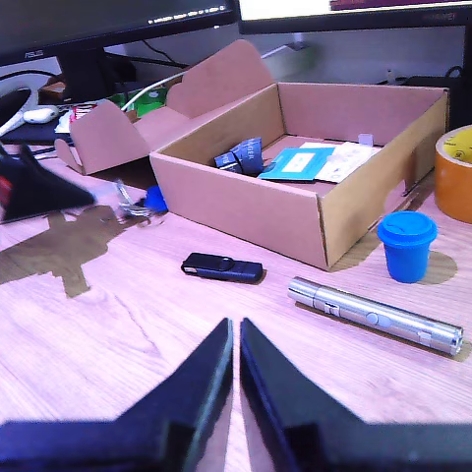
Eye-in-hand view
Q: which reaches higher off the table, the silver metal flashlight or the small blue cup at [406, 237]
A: the small blue cup
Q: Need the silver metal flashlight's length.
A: 111 millimeters
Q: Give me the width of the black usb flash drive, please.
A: 20 millimeters
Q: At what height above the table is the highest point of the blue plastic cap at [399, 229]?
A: 43 millimeters
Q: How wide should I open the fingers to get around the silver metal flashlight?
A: 16 millimeters
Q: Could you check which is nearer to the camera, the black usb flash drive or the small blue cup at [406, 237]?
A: the small blue cup
